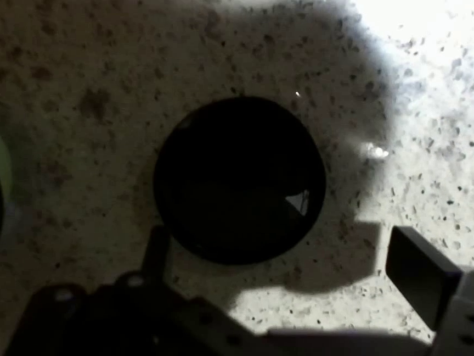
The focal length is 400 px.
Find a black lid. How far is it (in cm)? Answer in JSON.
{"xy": [239, 178], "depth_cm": 18.2}
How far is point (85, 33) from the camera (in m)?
0.172
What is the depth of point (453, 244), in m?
0.190
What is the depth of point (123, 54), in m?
0.174
